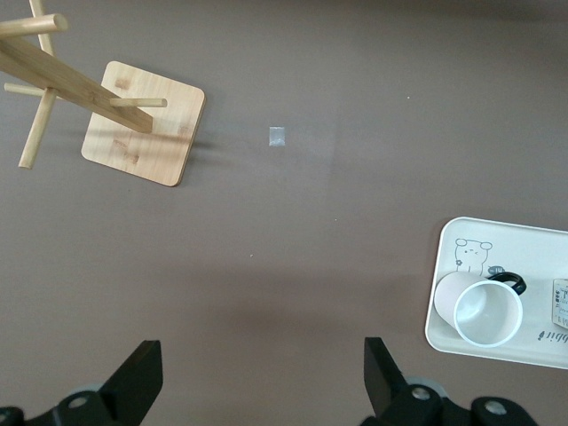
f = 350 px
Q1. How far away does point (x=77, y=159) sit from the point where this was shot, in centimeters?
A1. Its depth is about 54.5 cm.

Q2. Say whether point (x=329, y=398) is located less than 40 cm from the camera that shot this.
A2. No.

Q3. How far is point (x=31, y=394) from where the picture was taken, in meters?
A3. Somewhere near 0.560 m.

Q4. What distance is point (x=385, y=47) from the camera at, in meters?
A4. Point (x=385, y=47) sits about 0.537 m away.

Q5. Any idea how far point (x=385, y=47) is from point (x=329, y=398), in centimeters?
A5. Approximately 57.0 cm.

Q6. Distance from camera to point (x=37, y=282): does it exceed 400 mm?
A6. Yes.

